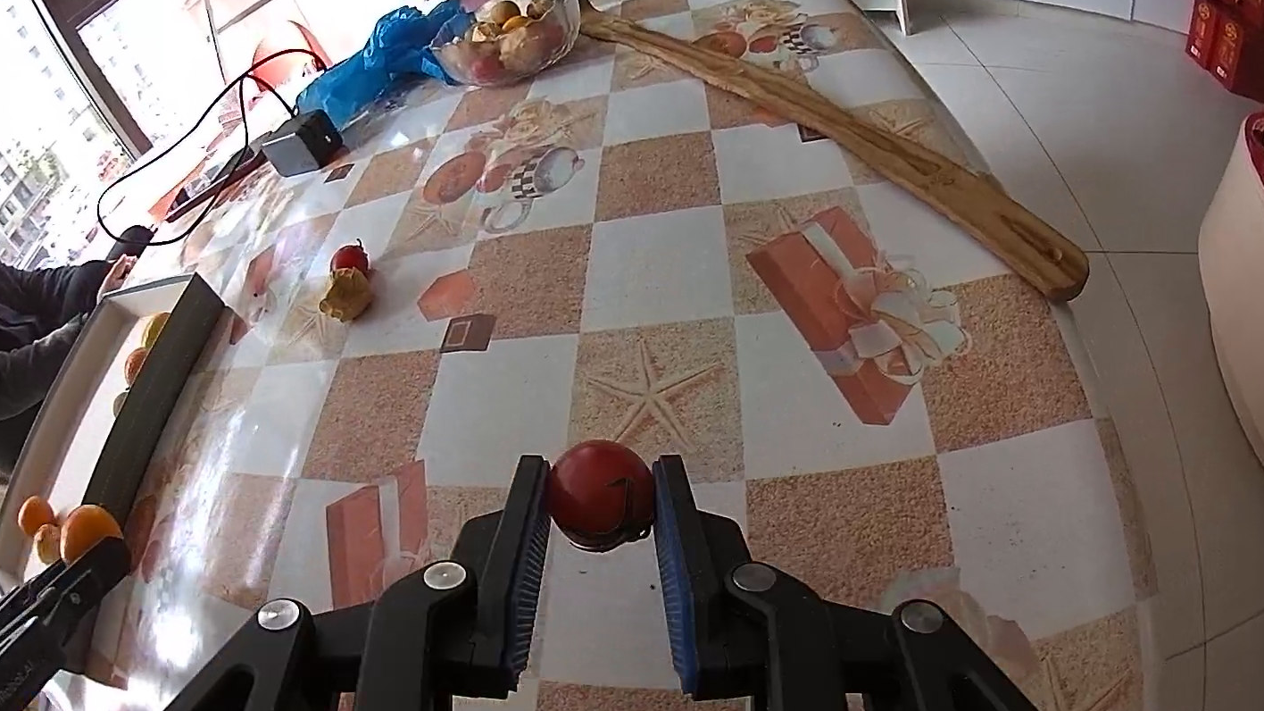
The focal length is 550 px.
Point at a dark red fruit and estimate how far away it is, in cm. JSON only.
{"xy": [602, 487], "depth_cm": 10.8}
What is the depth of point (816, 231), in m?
0.217
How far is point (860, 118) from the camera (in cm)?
24.9
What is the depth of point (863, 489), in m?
0.149
